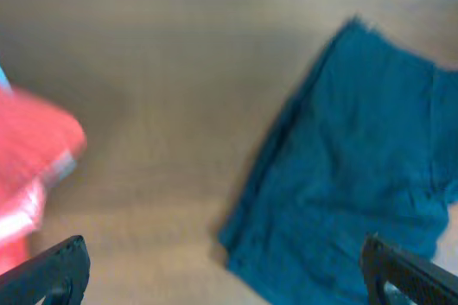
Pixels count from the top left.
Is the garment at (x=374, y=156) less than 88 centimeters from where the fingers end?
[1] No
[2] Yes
2
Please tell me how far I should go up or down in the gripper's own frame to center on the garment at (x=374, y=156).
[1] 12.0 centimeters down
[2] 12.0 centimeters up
1
